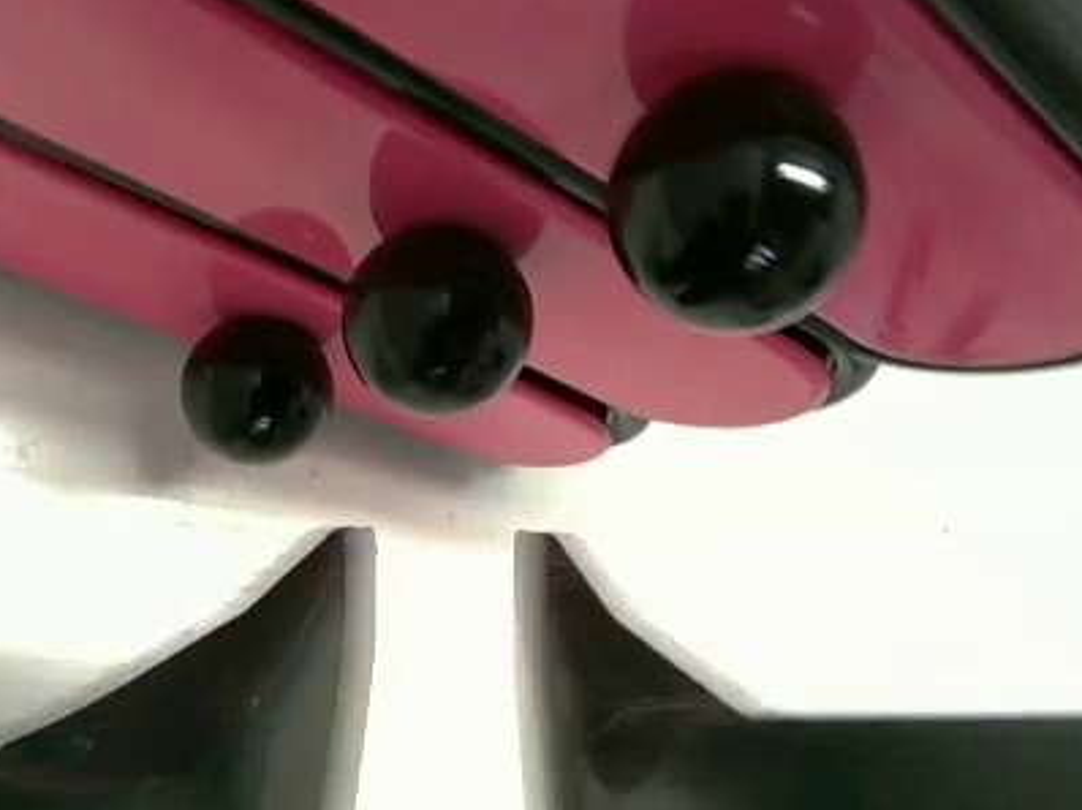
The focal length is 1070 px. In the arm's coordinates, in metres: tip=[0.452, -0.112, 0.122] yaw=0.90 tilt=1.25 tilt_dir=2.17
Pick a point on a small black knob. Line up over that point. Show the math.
Small black knob: at (738, 180)
Where the gripper would land: (122, 606)
Offset right in the image ≈ -0.002 m
Offset up in the image ≈ 0.036 m
Image right, in the arm's axes = (cos(yaw), sin(yaw)) = (cos(0.90), sin(0.90)) = (0.622, 0.783)
Image up, in the arm's axes = (-sin(yaw), cos(yaw)) = (-0.783, 0.622)
Move = offset right · image right + offset up · image up = -0.002 · (0.622, 0.783) + 0.036 · (-0.783, 0.622) = (-0.029, 0.021) m
Target = tip + move = (0.452, -0.112) + (-0.029, 0.021) = (0.423, -0.091) m
Length of the move = √((-0.029)² + 0.021²) = 0.036 m
Lined up before the move (within 0.02 m)? 0.036 ≥ 0.02, so no
